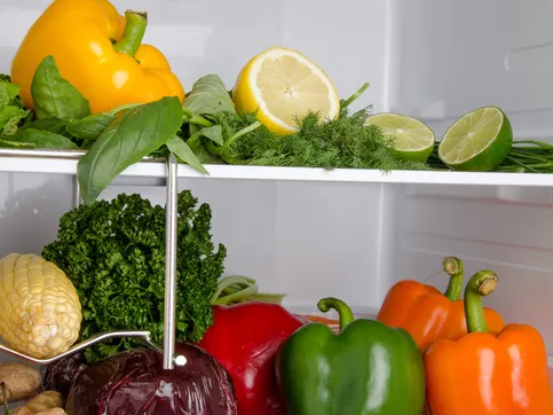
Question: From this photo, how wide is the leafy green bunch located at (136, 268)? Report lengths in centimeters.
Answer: 11.0 cm.

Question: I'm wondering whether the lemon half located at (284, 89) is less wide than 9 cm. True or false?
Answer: True.

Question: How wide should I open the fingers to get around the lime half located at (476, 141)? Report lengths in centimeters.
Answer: 4.9 cm.

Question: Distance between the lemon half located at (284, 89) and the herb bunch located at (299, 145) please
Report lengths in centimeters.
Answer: 6.8 cm.

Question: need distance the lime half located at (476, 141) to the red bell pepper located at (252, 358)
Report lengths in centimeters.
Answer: 20.2 cm.

